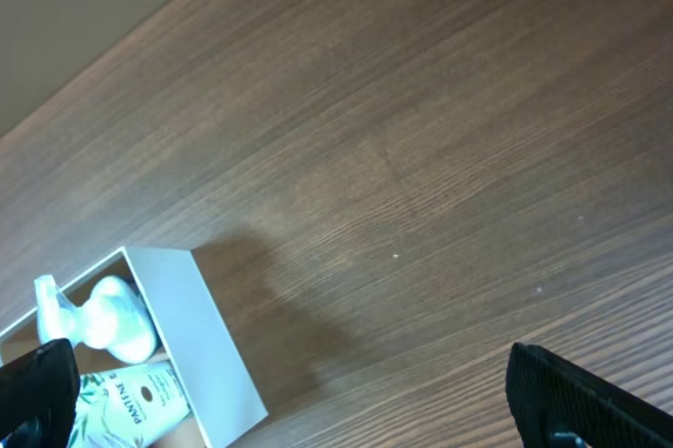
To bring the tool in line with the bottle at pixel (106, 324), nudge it left.
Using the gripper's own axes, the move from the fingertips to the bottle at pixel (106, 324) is 15.6 cm left, 16.5 cm down and 20.5 cm forward.
